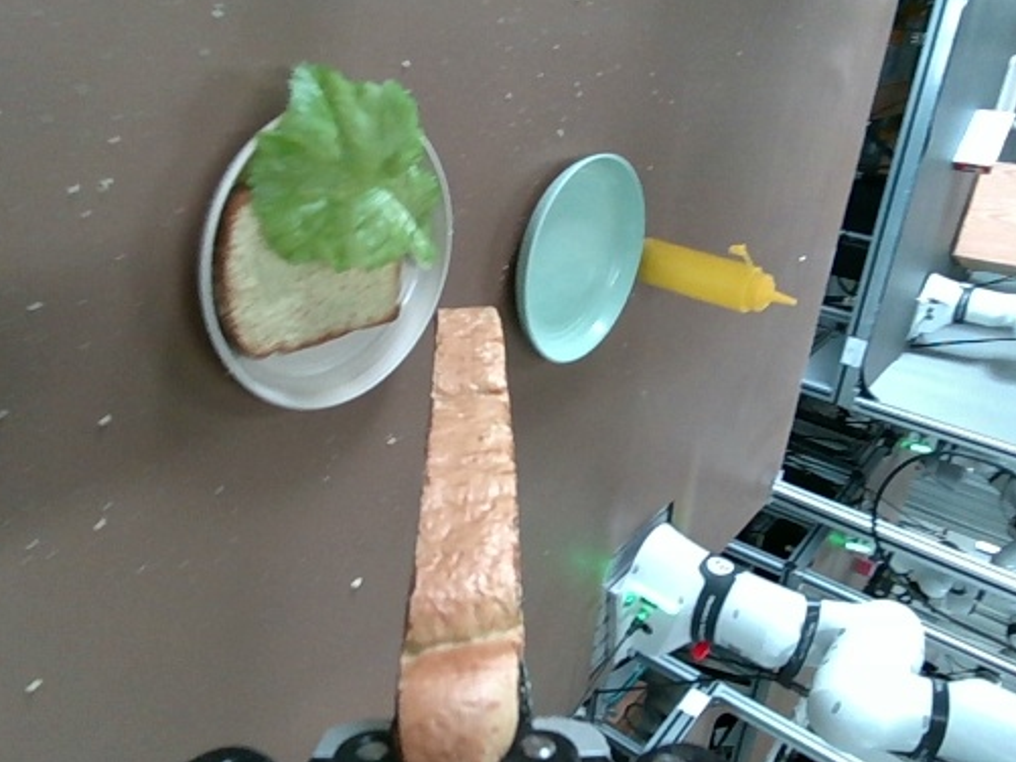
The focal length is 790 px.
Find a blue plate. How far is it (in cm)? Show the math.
Location: (583, 244)
Edge pixels: (550, 360), (608, 155)
Size in pixels = sqrt((608 - 550)**2 + (360 - 155)**2) = 213 px
Real size ~ 19.9 cm
Depth = focal length * real size / size in pixels = 790 * 19.9 / 213 = 73.8 cm
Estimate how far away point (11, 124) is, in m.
0.350
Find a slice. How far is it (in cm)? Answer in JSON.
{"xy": [280, 309], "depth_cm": 47.2}
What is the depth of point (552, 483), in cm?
89.0
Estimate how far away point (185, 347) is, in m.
0.457
